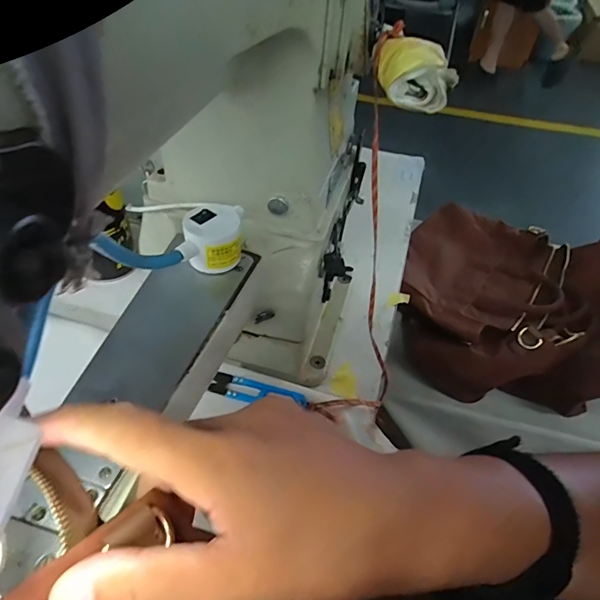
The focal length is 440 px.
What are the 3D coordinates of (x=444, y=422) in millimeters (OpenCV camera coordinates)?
(217, 184, 663)

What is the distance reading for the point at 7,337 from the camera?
86 mm

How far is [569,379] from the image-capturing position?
22.34 inches

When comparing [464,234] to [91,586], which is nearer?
[91,586]

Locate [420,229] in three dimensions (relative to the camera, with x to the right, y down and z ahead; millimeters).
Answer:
(213, -124, 779)

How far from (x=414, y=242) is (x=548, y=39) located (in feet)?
7.443

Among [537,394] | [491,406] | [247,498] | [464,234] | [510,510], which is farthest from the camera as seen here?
[464,234]

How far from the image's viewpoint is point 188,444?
0.536ft

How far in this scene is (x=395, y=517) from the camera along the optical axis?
17.4 centimetres

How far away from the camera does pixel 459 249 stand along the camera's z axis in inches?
29.91

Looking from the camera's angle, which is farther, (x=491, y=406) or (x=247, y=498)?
(x=491, y=406)

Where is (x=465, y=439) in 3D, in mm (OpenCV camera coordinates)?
(248, 209, 661)

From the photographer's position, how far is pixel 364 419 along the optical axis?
389mm

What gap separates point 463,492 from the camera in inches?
8.33

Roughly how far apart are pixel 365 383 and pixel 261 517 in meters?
0.284

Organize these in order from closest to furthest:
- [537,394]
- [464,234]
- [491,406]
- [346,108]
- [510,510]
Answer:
1. [510,510]
2. [346,108]
3. [537,394]
4. [491,406]
5. [464,234]

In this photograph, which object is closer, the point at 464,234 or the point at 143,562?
the point at 143,562

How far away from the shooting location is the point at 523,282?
0.714 meters

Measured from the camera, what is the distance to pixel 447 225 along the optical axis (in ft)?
2.530

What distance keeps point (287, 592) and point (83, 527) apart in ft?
0.293

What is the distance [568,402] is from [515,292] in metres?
0.181

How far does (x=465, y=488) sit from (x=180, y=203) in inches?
10.28

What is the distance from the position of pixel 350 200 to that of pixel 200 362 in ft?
0.761
